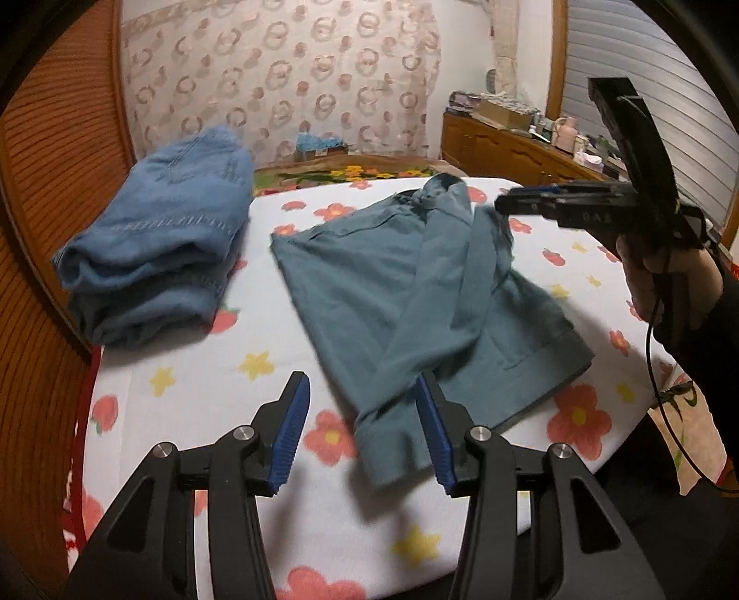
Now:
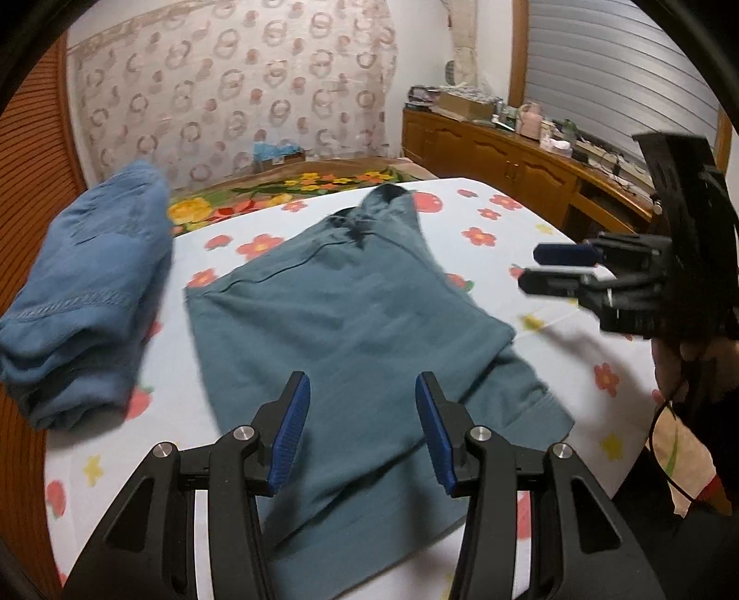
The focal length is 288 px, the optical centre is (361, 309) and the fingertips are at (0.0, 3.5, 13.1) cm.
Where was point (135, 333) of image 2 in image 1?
[227, 262]
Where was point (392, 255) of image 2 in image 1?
[453, 226]
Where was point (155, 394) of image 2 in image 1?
[241, 315]
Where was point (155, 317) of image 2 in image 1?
[240, 256]
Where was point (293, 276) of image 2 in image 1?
[369, 234]
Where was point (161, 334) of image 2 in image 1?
[246, 269]
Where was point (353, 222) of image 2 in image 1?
[417, 200]
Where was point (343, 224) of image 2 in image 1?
[407, 202]
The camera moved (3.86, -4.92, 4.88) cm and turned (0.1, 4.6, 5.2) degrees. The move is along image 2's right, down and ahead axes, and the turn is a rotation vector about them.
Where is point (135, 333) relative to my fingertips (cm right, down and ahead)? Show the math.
Same point in image 1: (227, 262)
Lens distortion: too large to triangulate
Depth by eye ≈ 17.7 cm
Right of the camera ≈ -18.1 cm
Down from the camera ≈ 1.9 cm
Offset = (right, down, depth) - fingertips = (-18.1, 1.9, 17.7) - (0.0, 3.5, 13.1) = (-18.1, -1.6, 4.6) cm
Would the fingertips close on that exact spot? no
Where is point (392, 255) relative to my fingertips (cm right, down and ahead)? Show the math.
Same point in image 1: (453, 226)
Lens distortion: too large to triangulate
Depth by eye ≈ 24.8 cm
Right of the camera = (x - centre x) * depth / focal length = (392 - 361) * 24.8 / 288 = 2.7 cm
Down from the camera = (y - centre y) * depth / focal length = (255 - 309) * 24.8 / 288 = -4.7 cm
Offset = (right, down, depth) - fingertips = (2.7, -4.7, 24.8) - (0.0, 3.5, 13.1) = (2.7, -8.2, 11.7) cm
Would the fingertips close on that exact spot? no
